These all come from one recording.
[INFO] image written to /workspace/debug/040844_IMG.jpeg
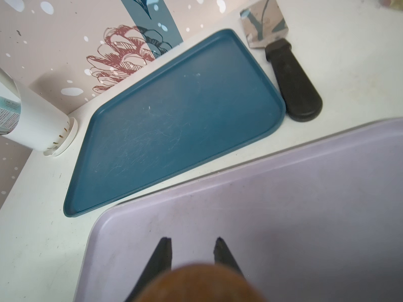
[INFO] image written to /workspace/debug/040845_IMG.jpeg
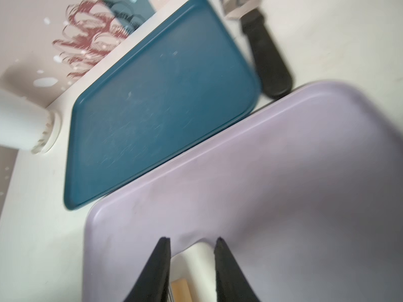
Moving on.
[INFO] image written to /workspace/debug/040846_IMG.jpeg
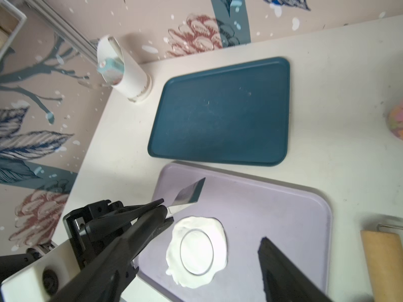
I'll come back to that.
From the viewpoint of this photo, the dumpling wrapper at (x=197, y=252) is thirty-seven centimetres away.
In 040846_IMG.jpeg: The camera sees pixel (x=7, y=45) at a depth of forty-two centimetres.
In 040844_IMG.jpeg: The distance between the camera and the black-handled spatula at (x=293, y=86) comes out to twenty-one centimetres.
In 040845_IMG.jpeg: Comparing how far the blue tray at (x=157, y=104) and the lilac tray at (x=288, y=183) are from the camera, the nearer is the lilac tray.
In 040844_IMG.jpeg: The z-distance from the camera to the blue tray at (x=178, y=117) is twenty-eight centimetres.
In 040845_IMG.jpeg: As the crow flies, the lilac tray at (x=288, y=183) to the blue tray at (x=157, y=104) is twenty-two centimetres.
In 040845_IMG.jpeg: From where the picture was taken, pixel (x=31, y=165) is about forty-four centimetres away.
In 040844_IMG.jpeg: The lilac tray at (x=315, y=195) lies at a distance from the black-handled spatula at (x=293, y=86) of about twelve centimetres.
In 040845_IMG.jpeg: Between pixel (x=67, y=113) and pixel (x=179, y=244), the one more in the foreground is pixel (x=179, y=244).
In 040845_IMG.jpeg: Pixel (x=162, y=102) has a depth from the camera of twenty-eight centimetres.
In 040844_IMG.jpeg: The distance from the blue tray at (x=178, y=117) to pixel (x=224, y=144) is ten centimetres.
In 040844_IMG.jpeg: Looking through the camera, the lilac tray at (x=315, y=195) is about sixteen centimetres away.
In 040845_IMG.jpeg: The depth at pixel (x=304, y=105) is nineteen centimetres.
